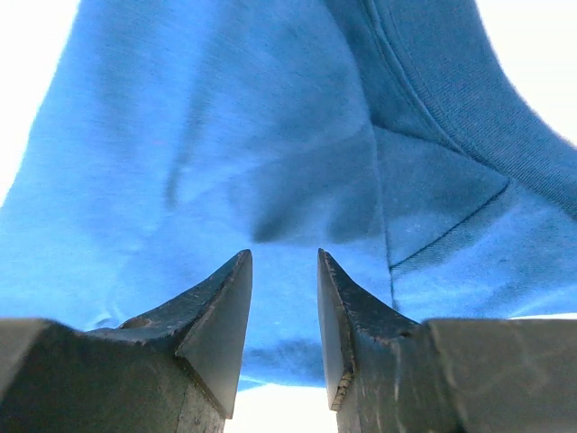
Along the gripper's forward direction, how far do the fingertips have left to the navy cloth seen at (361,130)? Answer in cm.
Answer:
Something like 2.3cm.
For alignment with the navy cloth, what lateral step should the arm take? Answer in cm.
Answer:
About 2.9cm right.
